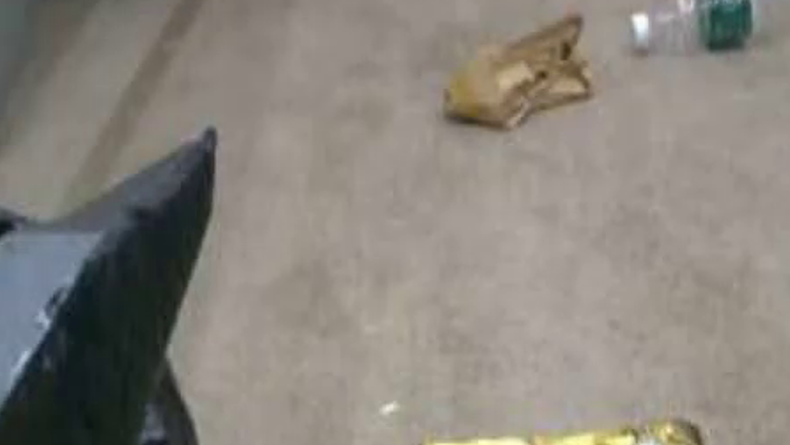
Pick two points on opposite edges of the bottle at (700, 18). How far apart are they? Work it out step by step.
Physical size: about 15.9 cm
Edge pixels: (630, 31), (758, 9)
Size in the image = sqrt((758 - 630)^2 + (31 - 9)^2) = 130 px
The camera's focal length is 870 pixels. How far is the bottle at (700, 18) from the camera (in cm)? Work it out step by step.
Distance = focal length * physical size / size in the image = 870 * 15.9 / 130 = 106.4 cm
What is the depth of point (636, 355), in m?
0.70
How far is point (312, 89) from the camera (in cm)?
108.7
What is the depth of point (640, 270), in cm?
78.5
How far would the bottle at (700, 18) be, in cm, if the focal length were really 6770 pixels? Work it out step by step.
Distance = focal length * physical size / size in the image = 6770 * 15.9 / 130 = 828.0 cm
